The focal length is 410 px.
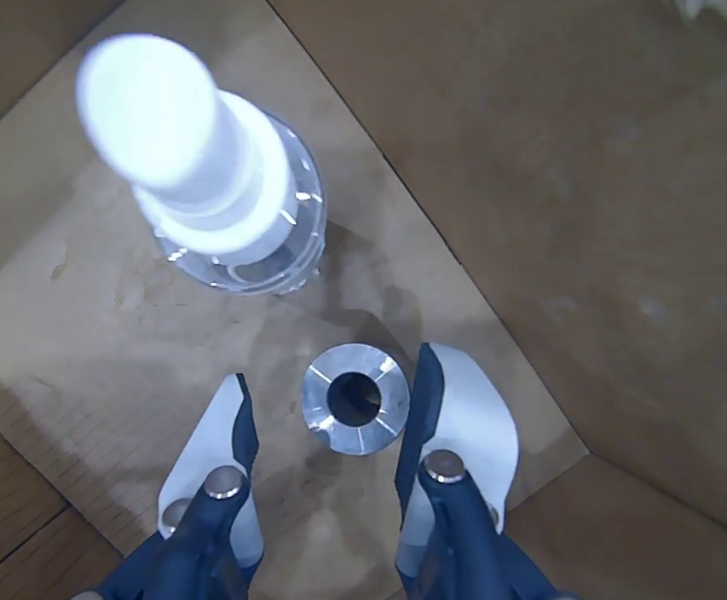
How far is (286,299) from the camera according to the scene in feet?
0.61

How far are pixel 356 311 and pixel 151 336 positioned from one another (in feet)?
0.31

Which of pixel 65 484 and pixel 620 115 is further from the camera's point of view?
pixel 65 484

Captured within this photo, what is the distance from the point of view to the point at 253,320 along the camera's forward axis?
186 mm

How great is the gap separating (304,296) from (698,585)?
0.18 m

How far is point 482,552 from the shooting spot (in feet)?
0.22

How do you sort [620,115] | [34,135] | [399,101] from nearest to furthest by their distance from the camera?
[620,115]
[399,101]
[34,135]

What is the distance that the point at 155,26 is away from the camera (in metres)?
0.17

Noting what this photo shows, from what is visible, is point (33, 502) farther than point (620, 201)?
Yes

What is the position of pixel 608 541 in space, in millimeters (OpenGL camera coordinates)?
(97, -95, -151)

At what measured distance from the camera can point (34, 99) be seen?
172 millimetres

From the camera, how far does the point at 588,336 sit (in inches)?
5.11

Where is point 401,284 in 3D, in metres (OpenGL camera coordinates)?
(0.016, 0.005, -0.190)

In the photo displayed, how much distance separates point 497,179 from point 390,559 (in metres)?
0.18

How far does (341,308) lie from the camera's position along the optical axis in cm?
18.9

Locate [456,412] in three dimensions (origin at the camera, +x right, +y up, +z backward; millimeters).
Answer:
(21, -27, -94)

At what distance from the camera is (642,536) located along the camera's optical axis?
0.474 feet

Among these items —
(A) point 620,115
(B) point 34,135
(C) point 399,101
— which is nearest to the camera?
(A) point 620,115

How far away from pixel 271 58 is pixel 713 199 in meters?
0.17

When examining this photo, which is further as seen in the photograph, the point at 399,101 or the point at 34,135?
the point at 34,135

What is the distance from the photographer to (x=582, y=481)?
0.19m

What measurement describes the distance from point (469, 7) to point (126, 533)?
243mm

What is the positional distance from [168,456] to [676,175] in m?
0.21
